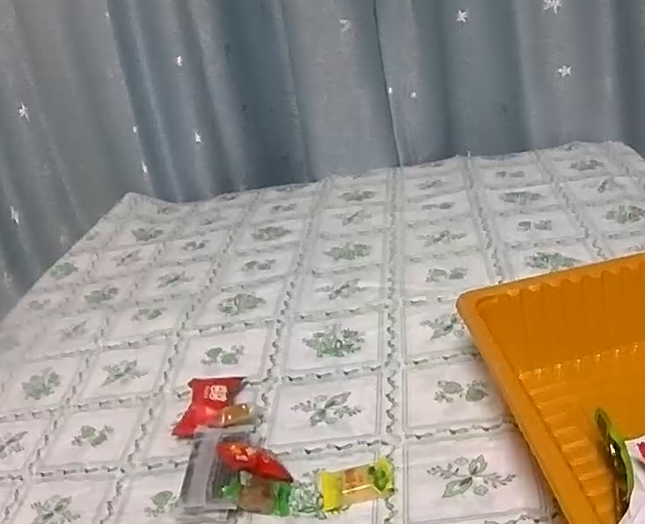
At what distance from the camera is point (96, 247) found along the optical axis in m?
0.910

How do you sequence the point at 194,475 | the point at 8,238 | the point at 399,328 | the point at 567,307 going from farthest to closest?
the point at 8,238 > the point at 399,328 > the point at 567,307 > the point at 194,475

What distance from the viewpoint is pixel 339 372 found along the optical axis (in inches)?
20.47

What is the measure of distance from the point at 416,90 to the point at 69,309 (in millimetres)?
563

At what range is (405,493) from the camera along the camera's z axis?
0.386 metres

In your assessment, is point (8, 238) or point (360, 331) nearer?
point (360, 331)

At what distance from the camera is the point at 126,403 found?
0.552 meters

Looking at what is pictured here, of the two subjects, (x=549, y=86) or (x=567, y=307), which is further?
(x=549, y=86)

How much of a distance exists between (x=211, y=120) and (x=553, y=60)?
0.520m

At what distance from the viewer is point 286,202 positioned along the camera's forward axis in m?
0.919

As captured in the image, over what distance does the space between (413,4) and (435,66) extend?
0.348 feet

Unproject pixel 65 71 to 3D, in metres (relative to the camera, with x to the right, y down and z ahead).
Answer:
(-0.414, -0.318, 0.977)

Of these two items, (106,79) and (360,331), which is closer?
(360,331)

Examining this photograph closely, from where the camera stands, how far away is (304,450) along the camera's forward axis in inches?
17.58

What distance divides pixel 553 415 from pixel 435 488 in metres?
0.101

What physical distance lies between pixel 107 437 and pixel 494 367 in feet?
1.061

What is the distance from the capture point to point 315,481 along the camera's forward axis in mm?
416

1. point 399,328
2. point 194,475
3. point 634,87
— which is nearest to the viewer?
point 194,475

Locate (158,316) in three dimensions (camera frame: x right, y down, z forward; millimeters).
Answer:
(-169, 51, 665)

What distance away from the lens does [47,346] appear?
686 millimetres

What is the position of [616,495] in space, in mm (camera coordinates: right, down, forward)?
(167, 129, 331)

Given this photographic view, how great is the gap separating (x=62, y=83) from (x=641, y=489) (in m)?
0.994

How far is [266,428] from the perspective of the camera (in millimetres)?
478
